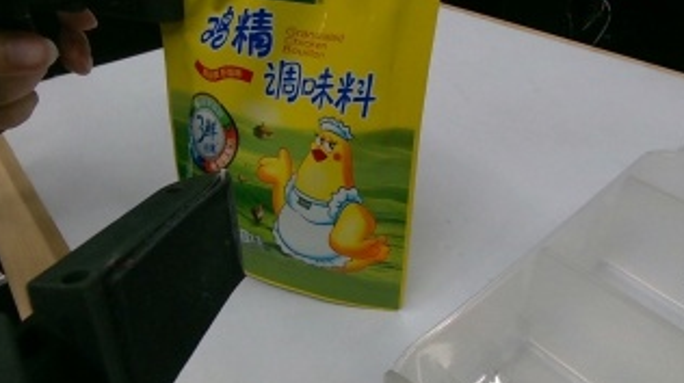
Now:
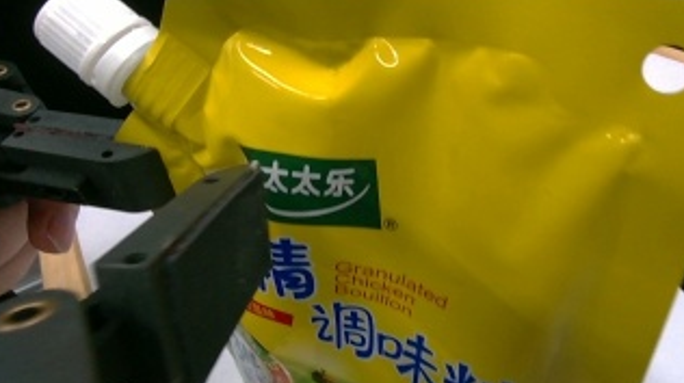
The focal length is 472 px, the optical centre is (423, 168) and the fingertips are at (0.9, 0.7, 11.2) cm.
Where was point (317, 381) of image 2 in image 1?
[256, 135]
